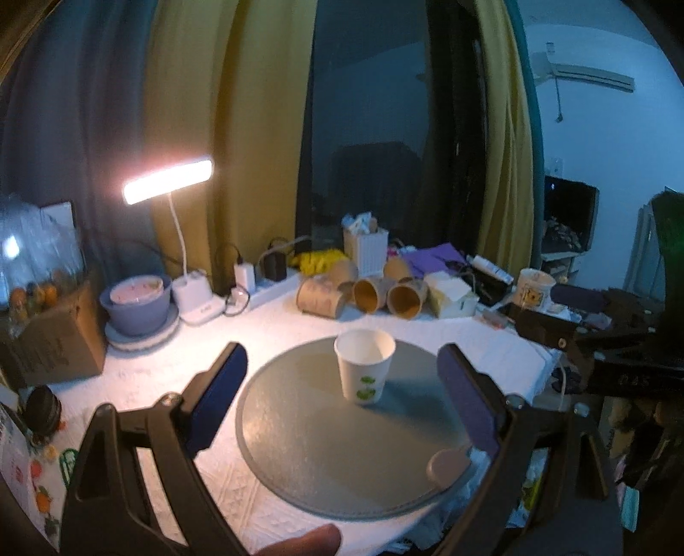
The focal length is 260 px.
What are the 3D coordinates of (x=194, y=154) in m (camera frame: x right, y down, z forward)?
(-0.279, -0.235, 0.407)

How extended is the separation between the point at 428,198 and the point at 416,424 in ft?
3.862

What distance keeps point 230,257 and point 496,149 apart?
1.146 meters

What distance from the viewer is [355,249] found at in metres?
0.681

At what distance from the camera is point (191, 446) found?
6.2cm

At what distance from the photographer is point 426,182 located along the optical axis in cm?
121.5

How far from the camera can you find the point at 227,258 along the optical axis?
1.837ft

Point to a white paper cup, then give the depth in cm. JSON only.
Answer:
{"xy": [364, 367], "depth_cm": 27.2}

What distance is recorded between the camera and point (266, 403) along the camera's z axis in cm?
30.5

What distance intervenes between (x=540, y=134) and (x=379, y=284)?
46.70 inches

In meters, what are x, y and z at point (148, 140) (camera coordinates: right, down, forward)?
(-0.355, -0.253, 0.339)

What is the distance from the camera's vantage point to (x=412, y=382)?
34.5 cm

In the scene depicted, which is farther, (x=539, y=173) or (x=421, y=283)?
(x=539, y=173)

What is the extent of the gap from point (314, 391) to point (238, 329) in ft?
0.717

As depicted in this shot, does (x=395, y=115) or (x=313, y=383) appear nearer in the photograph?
(x=313, y=383)

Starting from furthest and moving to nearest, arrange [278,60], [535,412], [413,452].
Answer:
[278,60]
[413,452]
[535,412]

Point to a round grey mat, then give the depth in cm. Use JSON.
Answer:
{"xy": [299, 449], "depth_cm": 24.4}

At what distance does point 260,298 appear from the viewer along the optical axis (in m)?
0.559

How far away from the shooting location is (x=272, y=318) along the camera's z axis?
510mm
